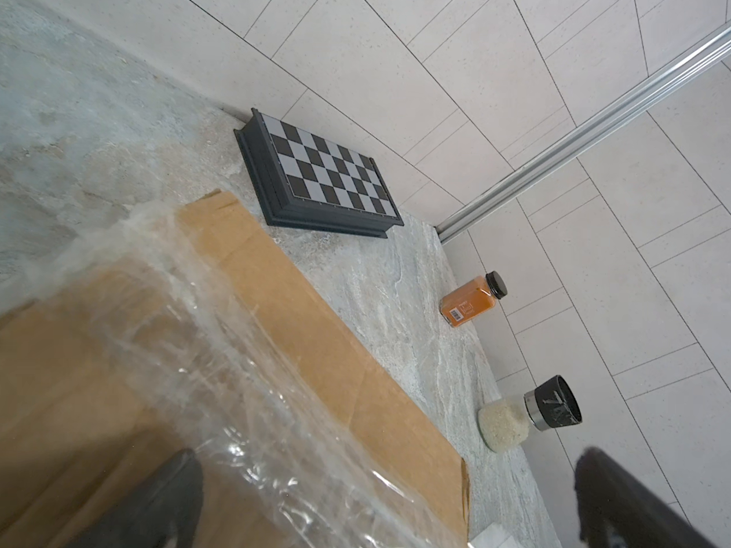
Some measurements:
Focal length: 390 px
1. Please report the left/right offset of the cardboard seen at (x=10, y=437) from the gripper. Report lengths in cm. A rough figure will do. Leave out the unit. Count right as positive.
-7
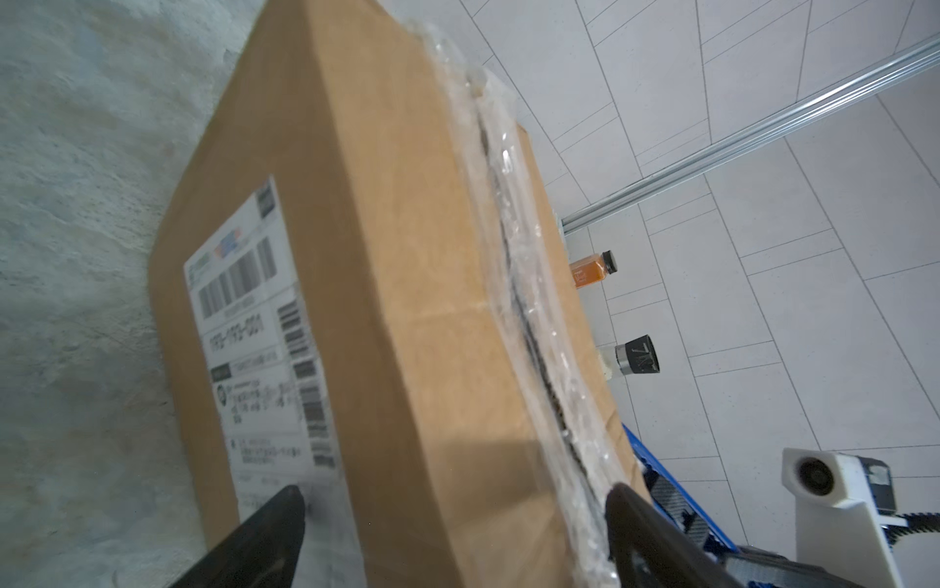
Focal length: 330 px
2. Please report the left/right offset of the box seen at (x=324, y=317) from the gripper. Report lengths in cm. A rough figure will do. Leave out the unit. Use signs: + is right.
-3
